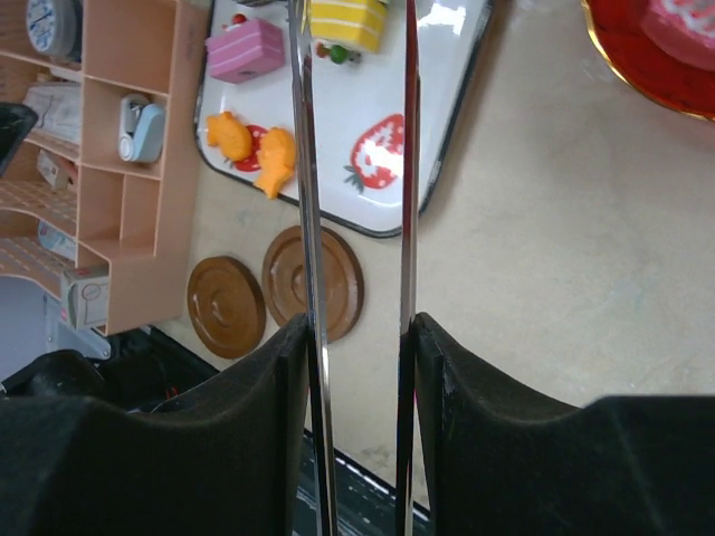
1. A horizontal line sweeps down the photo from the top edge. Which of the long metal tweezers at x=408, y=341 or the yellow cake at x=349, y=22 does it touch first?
the yellow cake
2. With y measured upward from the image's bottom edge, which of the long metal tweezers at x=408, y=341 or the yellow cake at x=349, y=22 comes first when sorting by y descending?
the yellow cake
